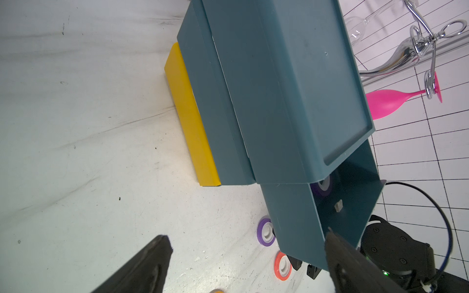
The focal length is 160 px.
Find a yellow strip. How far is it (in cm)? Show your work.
Position in the image: (175, 67)
Edge pixels: (170, 52), (210, 185)
Size in the image = √((210 - 170)² + (185 - 52)²) = 139 px
True size ≈ 19.5 cm
Distance = focal length · true size / size in the image = 160 · 19.5 / 139 = 22.4 cm
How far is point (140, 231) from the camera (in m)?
0.231
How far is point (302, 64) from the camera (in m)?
0.137
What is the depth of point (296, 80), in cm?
12.6
